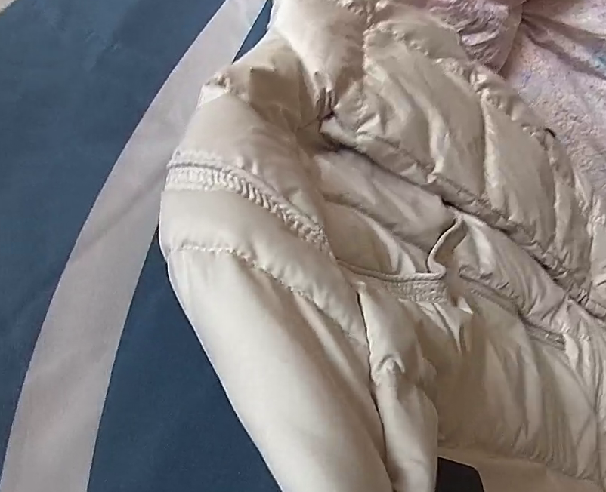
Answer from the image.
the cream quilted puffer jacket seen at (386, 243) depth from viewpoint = 18.8 centimetres
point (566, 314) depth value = 27.8 centimetres
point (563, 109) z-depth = 51.7 centimetres
